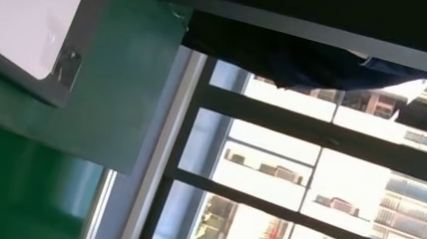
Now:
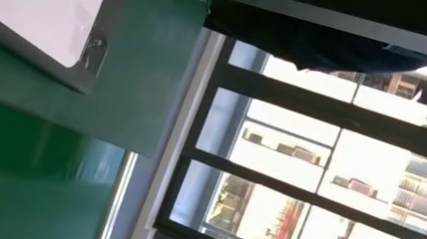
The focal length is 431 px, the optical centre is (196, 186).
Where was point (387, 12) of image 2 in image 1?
[362, 23]
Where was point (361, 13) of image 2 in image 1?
[336, 24]
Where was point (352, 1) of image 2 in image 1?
[327, 13]
